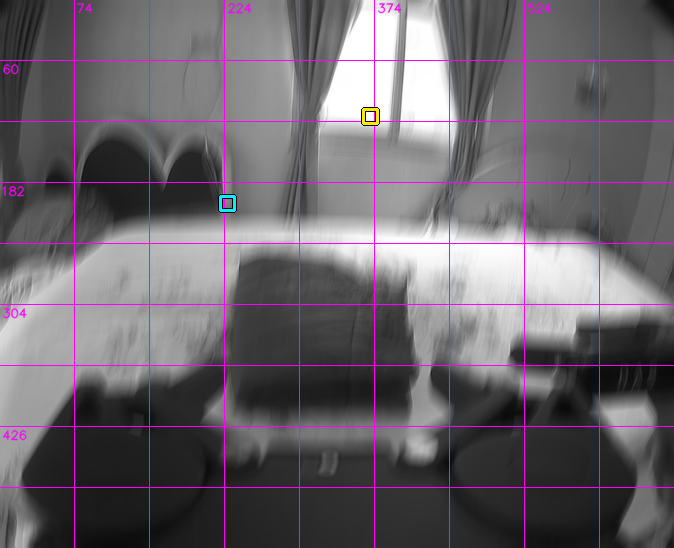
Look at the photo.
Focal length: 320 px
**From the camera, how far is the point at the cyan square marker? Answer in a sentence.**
Seen from the camera, the point at the cyan square marker lies at a depth of 1.53 metres.

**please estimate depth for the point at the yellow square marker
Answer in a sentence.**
Measured from the camera, the point at the yellow square marker is 1.49 metres away.

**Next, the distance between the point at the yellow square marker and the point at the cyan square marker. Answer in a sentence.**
The Euclidean distance from the point at the yellow square marker to the point at the cyan square marker measures 0.89 metres.

